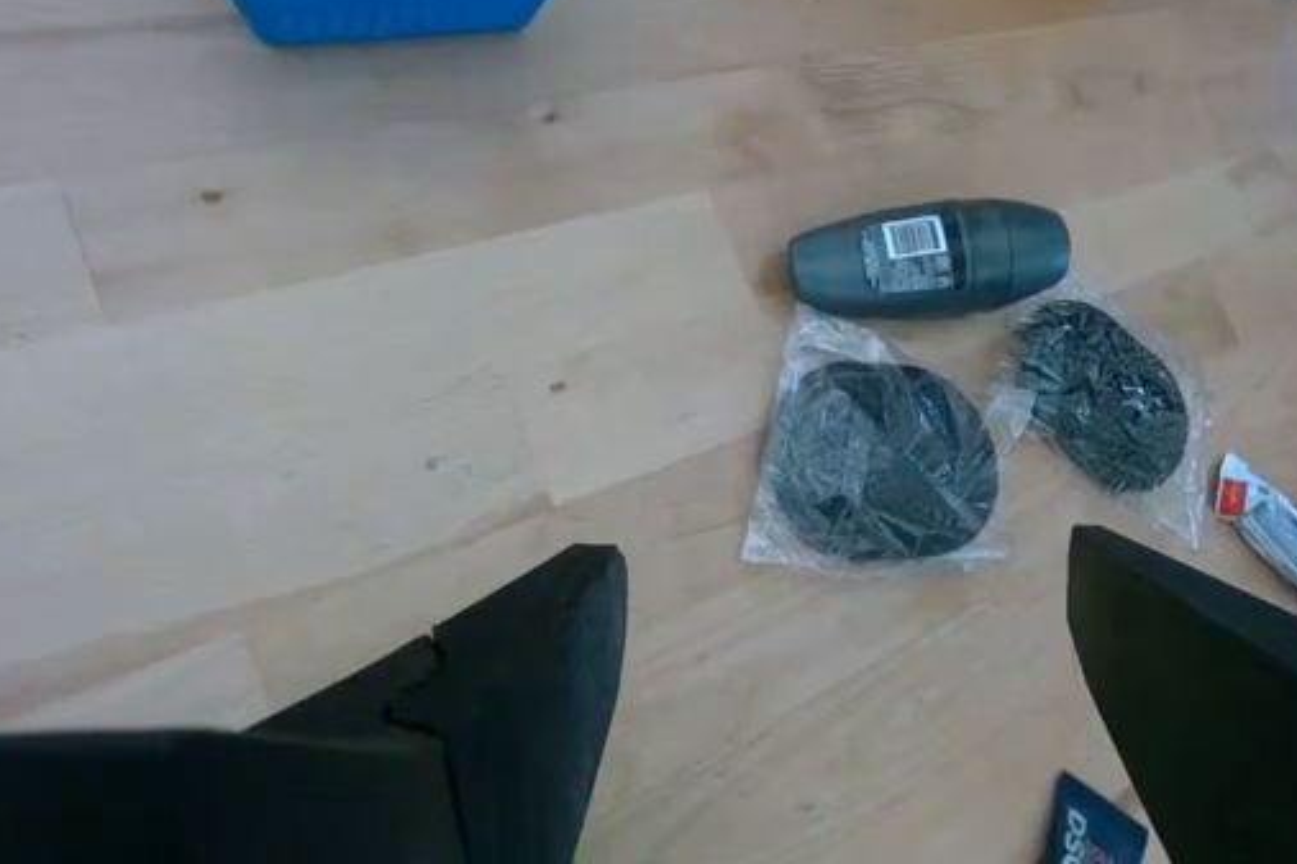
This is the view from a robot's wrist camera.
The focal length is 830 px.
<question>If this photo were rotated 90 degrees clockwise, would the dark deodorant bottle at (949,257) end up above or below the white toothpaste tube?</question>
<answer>above</answer>
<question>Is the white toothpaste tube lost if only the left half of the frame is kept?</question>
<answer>yes</answer>
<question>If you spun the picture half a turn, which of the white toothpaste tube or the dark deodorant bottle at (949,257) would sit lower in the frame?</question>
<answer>the dark deodorant bottle</answer>
